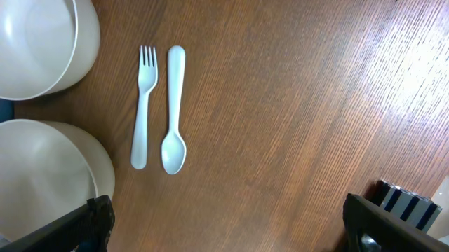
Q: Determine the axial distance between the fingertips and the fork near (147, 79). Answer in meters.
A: Still 0.21 meters.
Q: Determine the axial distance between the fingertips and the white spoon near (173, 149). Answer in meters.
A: Still 0.18 meters.
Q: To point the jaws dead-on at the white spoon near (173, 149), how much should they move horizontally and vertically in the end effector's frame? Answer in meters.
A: Aligning the claw with the white spoon near (173, 149) in gripper coordinates takes 0.06 meters to the left and 0.08 meters down.
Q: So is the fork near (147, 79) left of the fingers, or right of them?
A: For the fork near (147, 79), it's left.
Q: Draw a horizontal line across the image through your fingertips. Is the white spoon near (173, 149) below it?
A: No.
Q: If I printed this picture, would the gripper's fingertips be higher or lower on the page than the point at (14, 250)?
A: The gripper's fingertips are higher in the picture.
